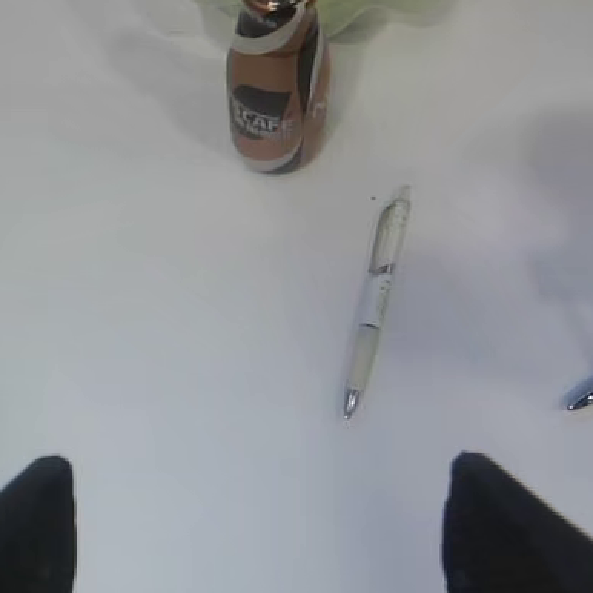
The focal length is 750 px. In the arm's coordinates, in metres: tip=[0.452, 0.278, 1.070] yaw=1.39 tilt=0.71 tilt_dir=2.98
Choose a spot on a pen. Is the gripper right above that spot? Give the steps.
Pen: at (375, 306)
Spot straight below the gripper: (257, 557)
Error right in the picture ≈ 0.068 m
Error up in the picture ≈ 0.135 m
Picture right, in the arm's axes = (cos(yaw), sin(yaw)) = (cos(1.39), sin(1.39)) = (0.180, 0.984)
Picture up, in the arm's axes = (-sin(yaw), cos(yaw)) = (-0.984, 0.180)
Move = error right × picture right + error up × picture up = 0.068 × (0.180, 0.984) + 0.135 × (-0.984, 0.180) = (-0.121, 0.091) m
New position = tip + move = (0.452, 0.278) + (-0.121, 0.091) = (0.331, 0.369) m
Distance to move = √((-0.121)² + 0.091²) = 0.151 m
Lined up (within 0.02 m)? 0.151 ≥ 0.02, so no
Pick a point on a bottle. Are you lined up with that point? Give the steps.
Bottle: at (275, 91)
Spot straight below the gripper: (257, 557)
Error right in the picture ≈ 0.009 m
Error up in the picture ≈ 0.225 m
Picture right, in the arm's axes = (cos(yaw), sin(yaw)) = (cos(1.39), sin(1.39)) = (0.180, 0.984)
Picture up, in the arm's axes = (-sin(yaw), cos(yaw)) = (-0.984, 0.180)
Move = error right × picture right + error up × picture up = 0.009 × (0.180, 0.984) + 0.225 × (-0.984, 0.180) = (-0.220, 0.049) m
New position = tip + move = (0.452, 0.278) + (-0.220, 0.049) = (0.232, 0.327) m
Distance to move = √((-0.220)² + 0.049²) = 0.225 m
Lined up (within 0.02 m)? 0.225 ≥ 0.02, so no
